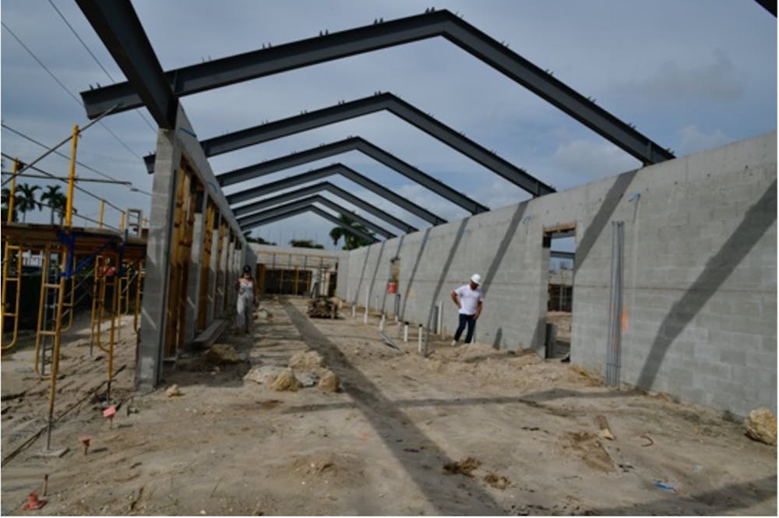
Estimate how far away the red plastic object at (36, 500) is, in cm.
364.5
